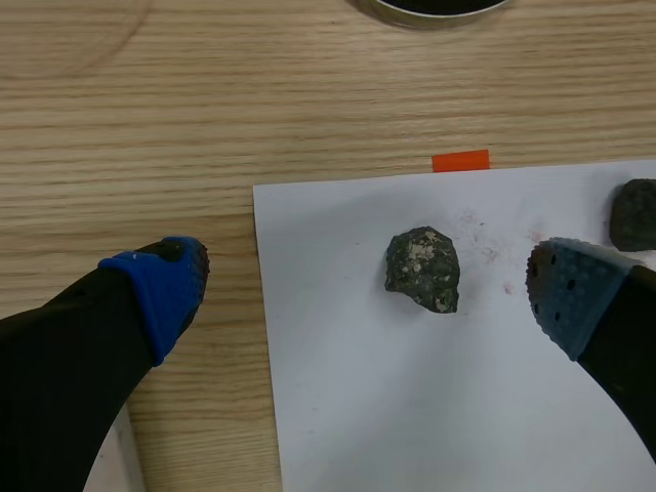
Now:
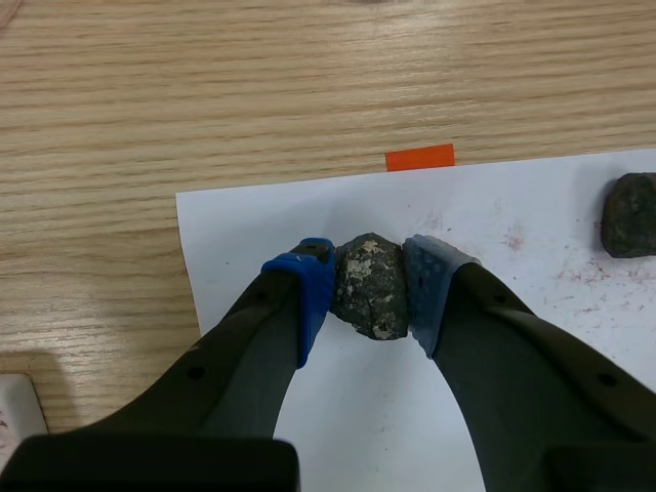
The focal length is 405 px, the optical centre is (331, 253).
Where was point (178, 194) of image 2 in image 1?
[257, 186]
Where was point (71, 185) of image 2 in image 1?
[165, 174]
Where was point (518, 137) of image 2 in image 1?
[542, 146]
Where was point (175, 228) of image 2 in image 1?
[251, 214]
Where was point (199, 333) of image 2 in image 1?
[263, 308]
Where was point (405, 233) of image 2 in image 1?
[445, 224]
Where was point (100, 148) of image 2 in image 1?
[193, 143]
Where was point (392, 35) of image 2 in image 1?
[441, 58]
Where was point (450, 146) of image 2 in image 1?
[486, 151]
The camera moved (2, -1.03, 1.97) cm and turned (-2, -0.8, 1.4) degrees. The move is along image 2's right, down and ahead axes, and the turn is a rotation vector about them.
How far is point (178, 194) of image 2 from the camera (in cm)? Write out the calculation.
In image 1: (257, 186)
Lens distortion: small
With the camera's turn undone = (257, 186) rotated by (2, 0.8, -1.4) degrees = (261, 173)
Shift in x = 261 − 178 = 83 px
Pixels from centre = 261 − 331 = -70 px
Depth = (focal length × move right − pixels from centre × move ahead) / shift = (405 × 2 − (-70) × 1.97) / 83 = (810 − (-137.9)) / 83 = 947.9 / 83 = 11.4 cm
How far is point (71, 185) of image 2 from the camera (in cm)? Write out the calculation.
In image 1: (165, 174)
Lens distortion: small
With the camera's turn undone = (165, 174) rotated by (2, 0.8, -1.4) degrees = (168, 164)
Shift in x = 168 − 71 = 97 px
Pixels from centre = 168 − 331 = -163 px
Depth = (focal length × move right − pixels from centre × move ahead) / shift = (405 × 2 − (-163) × 1.97) / 97 = (810 − (-321.11)) / 97 = 1131.11 / 97 = 11.7 cm
